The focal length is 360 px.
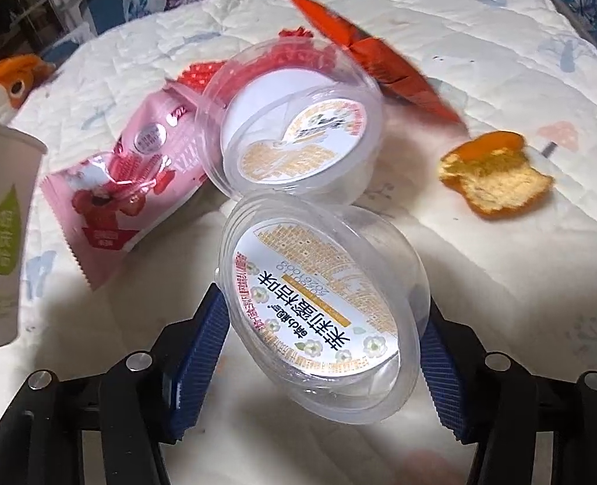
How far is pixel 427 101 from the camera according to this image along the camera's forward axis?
0.516 feet

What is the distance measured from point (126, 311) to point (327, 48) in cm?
17.3

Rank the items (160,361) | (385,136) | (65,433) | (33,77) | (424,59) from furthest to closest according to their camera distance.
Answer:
(33,77) → (424,59) → (385,136) → (160,361) → (65,433)

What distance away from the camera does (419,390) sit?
0.391 feet

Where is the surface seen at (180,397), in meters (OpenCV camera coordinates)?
(-0.027, 0.036, 0.074)

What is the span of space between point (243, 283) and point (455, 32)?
0.266 metres

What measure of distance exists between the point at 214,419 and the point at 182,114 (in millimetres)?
158

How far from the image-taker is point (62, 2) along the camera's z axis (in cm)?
130.3

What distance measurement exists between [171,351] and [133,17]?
143.6cm

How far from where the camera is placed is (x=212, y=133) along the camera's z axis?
181 millimetres

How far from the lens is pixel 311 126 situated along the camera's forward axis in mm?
146

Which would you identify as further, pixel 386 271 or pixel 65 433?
pixel 386 271

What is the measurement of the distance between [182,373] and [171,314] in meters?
0.094

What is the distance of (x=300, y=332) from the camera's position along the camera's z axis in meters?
0.100

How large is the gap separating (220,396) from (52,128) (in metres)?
0.401

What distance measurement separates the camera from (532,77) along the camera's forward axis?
0.614 ft

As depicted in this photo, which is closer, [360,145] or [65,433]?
[65,433]

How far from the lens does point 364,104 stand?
0.453 ft

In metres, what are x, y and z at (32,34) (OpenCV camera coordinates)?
(-1.583, -1.127, 1.386)

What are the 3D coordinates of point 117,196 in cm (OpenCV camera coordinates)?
(-10.0, -2.3, 17.8)

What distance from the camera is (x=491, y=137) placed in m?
0.139

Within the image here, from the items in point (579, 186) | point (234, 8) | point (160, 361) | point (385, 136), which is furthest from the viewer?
point (234, 8)

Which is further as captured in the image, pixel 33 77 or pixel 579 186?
pixel 33 77
